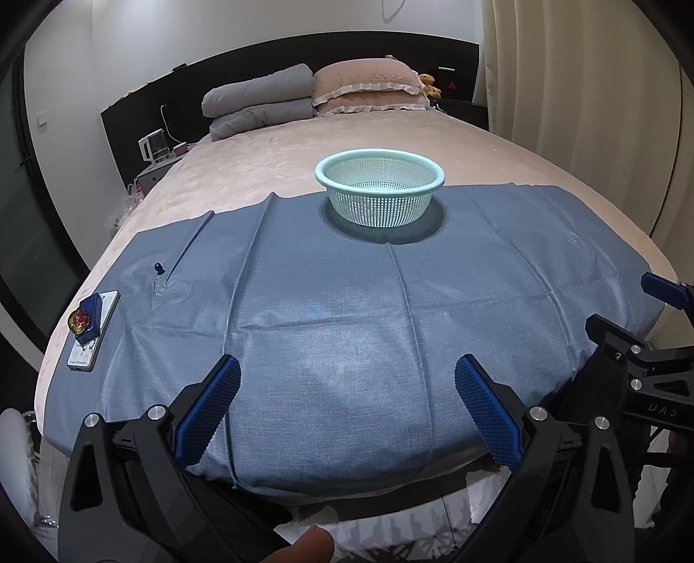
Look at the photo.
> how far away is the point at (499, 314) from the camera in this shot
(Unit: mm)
278
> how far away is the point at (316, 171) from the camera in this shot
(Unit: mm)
399
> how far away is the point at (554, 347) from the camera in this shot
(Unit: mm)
244
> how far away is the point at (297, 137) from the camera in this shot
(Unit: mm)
902
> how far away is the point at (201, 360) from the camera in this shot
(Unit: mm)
262
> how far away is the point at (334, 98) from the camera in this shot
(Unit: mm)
1271
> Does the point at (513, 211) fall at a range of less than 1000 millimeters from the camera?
Yes.
